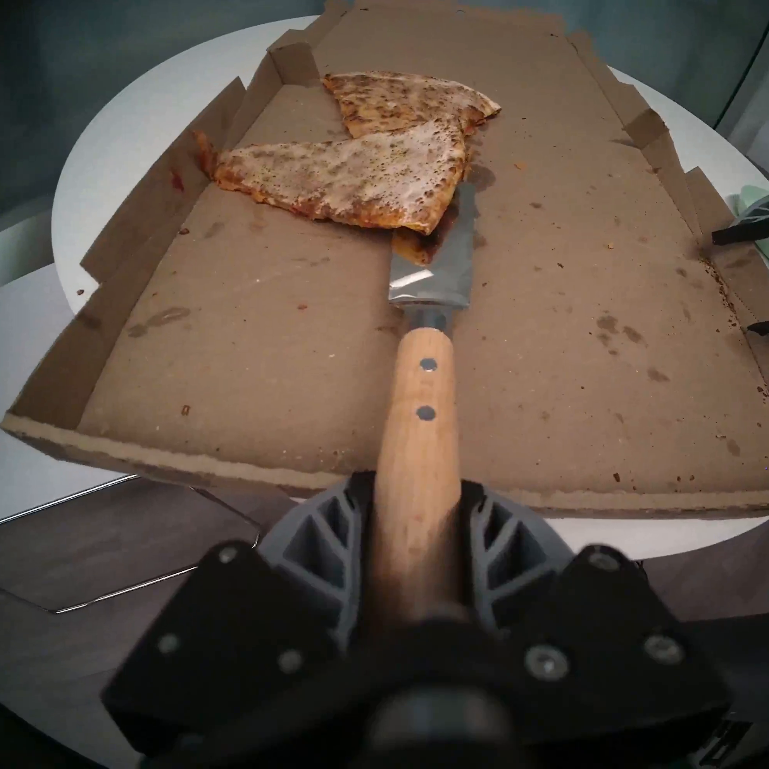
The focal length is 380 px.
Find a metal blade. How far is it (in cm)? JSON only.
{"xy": [442, 281], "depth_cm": 20.2}
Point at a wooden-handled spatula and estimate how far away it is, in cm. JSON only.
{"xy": [414, 569], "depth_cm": 8.8}
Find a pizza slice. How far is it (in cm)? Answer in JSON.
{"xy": [376, 102], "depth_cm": 32.7}
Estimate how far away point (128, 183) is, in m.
0.25
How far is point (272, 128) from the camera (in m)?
0.30
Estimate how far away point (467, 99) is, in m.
0.35
